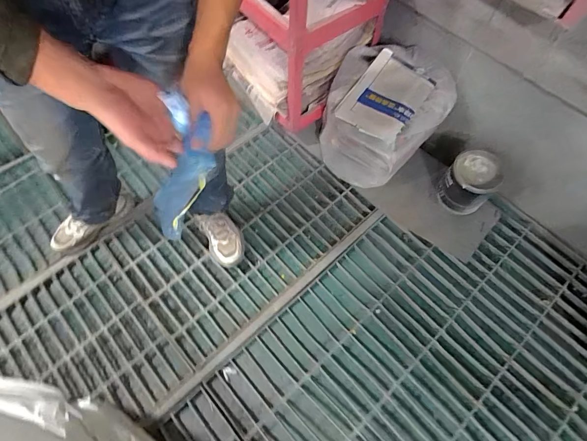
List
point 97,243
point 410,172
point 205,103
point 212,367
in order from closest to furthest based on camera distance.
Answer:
point 205,103, point 212,367, point 97,243, point 410,172

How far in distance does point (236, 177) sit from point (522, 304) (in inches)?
39.90

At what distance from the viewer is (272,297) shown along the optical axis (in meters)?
1.053

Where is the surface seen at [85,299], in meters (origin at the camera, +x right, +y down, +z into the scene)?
(-0.618, 0.236, 1.016)

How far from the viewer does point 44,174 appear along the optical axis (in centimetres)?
117.7

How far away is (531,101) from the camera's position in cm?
93.2

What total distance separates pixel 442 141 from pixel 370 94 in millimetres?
367

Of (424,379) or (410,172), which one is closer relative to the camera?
(424,379)

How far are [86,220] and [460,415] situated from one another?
120.8cm

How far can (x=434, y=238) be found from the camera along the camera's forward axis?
1.133 metres

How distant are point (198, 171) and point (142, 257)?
2.359 feet

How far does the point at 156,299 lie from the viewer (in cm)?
102.5

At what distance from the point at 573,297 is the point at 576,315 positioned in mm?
55

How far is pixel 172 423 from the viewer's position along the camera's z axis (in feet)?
2.967

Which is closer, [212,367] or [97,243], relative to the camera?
[212,367]

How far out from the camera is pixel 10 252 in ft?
3.513

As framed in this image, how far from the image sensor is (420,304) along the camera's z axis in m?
1.068

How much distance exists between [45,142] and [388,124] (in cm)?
81.1

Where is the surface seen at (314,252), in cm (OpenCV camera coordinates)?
(7.0, 10.5, 111.4)

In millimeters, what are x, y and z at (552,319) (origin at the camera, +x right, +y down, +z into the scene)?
(775, 295, 1022)

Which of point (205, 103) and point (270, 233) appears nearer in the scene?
point (205, 103)

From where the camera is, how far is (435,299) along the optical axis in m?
1.076

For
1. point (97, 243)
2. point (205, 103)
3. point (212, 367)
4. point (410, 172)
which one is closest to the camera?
point (205, 103)
